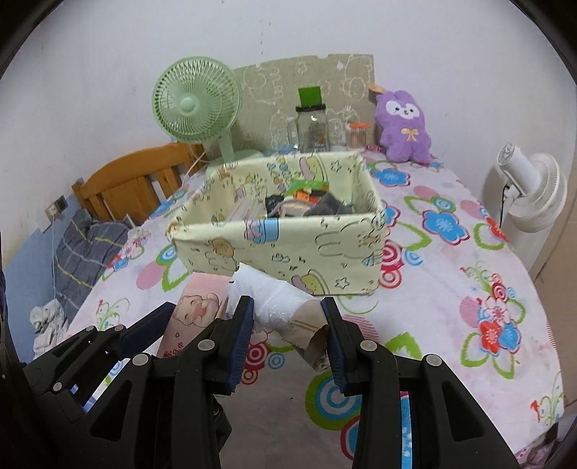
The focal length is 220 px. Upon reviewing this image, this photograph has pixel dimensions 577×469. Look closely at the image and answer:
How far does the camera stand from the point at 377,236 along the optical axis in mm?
158

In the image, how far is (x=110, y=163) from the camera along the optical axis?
68.9 cm

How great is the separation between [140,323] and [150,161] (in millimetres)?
788

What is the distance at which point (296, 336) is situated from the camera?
105 millimetres

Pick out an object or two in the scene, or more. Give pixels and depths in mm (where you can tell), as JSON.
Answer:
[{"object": "white plastic-wrapped paper roll", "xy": [278, 307], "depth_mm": 118}, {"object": "white fan", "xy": [530, 191]}, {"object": "box", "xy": [289, 249], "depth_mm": 178}]

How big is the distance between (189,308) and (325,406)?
128mm

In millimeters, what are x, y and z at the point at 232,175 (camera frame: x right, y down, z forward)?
(-78, -101, 299)

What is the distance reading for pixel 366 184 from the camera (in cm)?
19.5

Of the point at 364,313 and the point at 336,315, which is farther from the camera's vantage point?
the point at 364,313

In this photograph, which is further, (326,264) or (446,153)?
(446,153)

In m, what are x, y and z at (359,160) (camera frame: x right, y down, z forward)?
(0.086, -0.104, 0.241)

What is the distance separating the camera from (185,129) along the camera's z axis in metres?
0.41

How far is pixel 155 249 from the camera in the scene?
341 millimetres

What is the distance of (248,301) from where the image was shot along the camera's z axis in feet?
0.37

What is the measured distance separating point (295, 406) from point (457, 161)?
0.79 m

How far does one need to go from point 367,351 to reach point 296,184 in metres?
0.22

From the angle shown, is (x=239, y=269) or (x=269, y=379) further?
(x=269, y=379)

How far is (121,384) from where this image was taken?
0.158 feet
